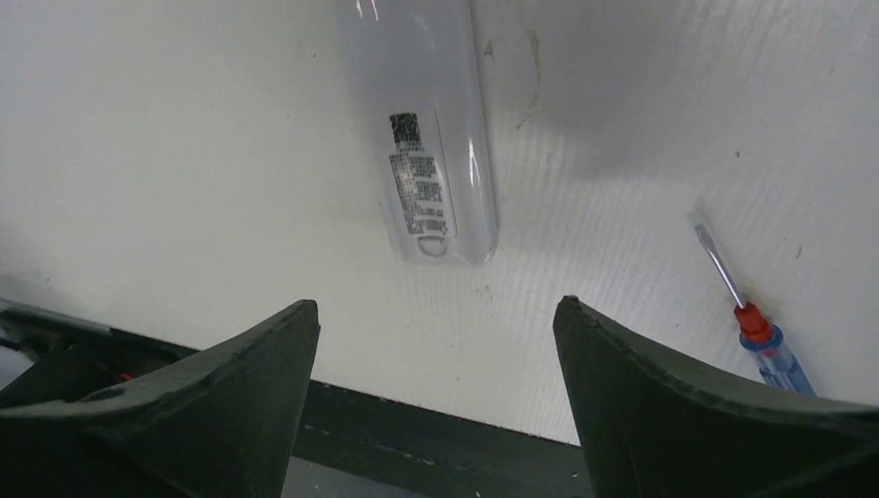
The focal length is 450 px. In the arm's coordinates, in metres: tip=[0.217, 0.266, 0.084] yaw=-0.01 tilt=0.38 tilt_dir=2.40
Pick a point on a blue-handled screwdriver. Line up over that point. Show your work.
Blue-handled screwdriver: at (761, 337)
Spot straight below the gripper: (469, 233)
Error right in the image ≈ 0.123 m
Error up in the image ≈ -0.036 m
Image right, in the arm's axes = (cos(yaw), sin(yaw)) = (cos(-0.01), sin(-0.01)) = (1.000, -0.010)
Image up, in the arm's axes = (-sin(yaw), cos(yaw)) = (0.010, 1.000)
Move = error right · image right + error up · image up = 0.123 · (1.000, -0.010) + (-0.036) · (0.010, 1.000) = (0.123, -0.037) m
New position = tip + move = (0.217, 0.266) + (0.123, -0.037) = (0.340, 0.229) m
Distance to move = √(0.123² + (-0.037)²) = 0.128 m
Lined up to begin with (within 0.02 m)? 0.128 ≥ 0.02, so no
